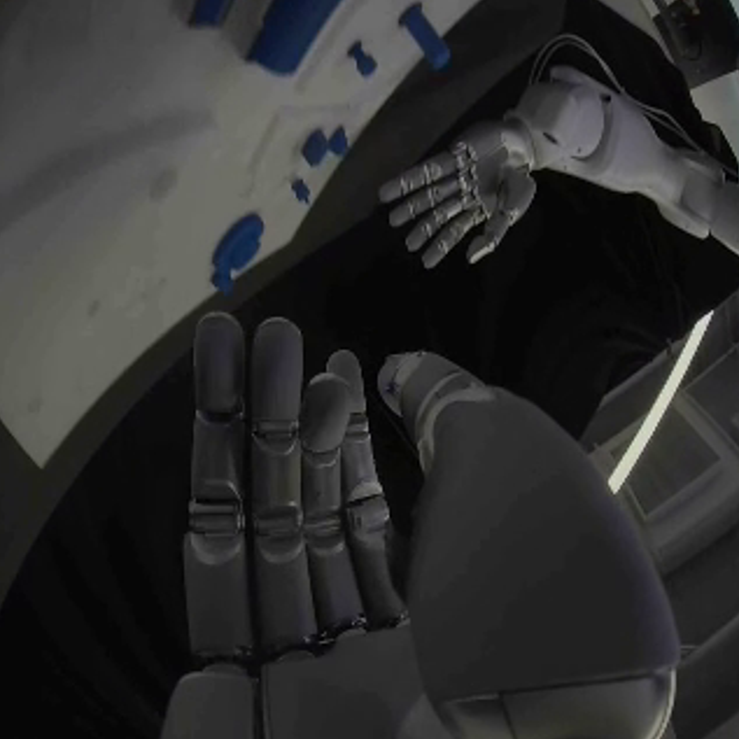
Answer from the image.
Please estimate how far the surface at (362, 145) lies from the surface at (646, 336). Give it in cm. Answer: ~139.6 centimeters
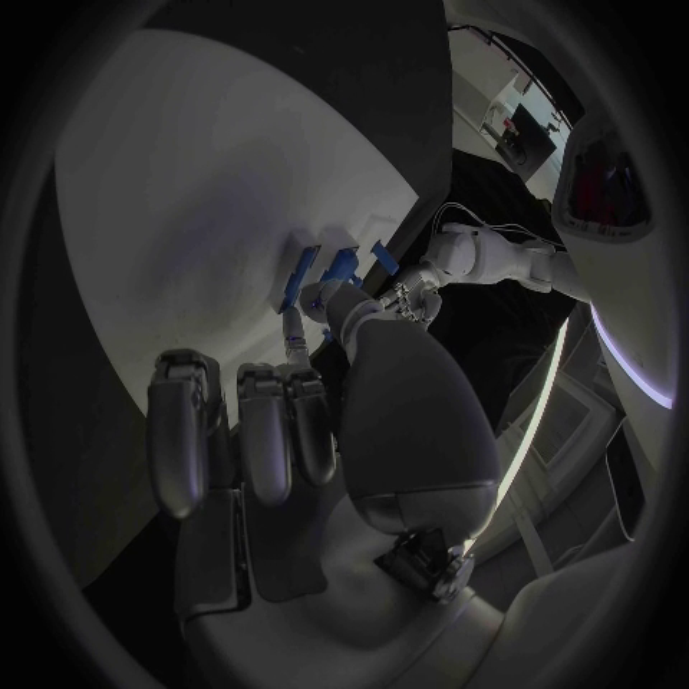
Please estimate how far the surface at (305, 154) lies from the surface at (511, 348). Give it in cm. Answer: ~140.0 centimeters
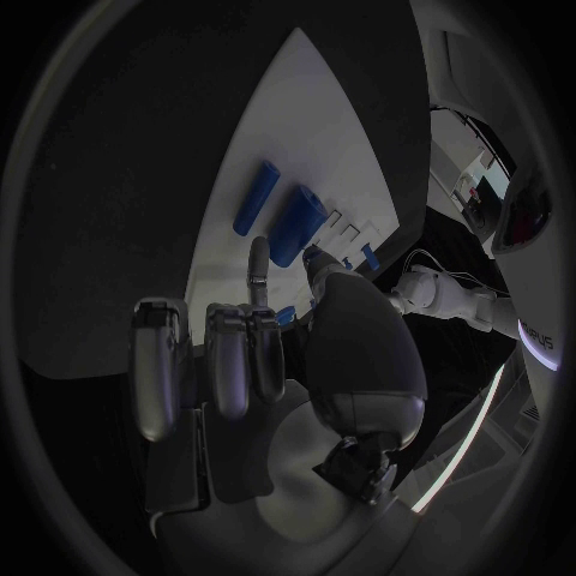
Please estimate how far the surface at (382, 245) lies from the surface at (297, 220). Give it in cm. Answer: ~33.4 centimeters
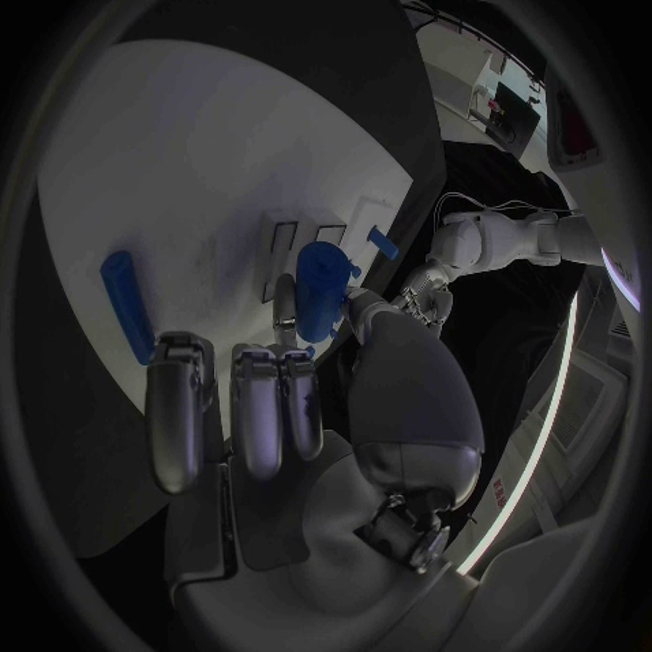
Please estimate how far the surface at (259, 265) lies from the surface at (183, 326). Give it in cm. Answer: ~6.1 centimeters
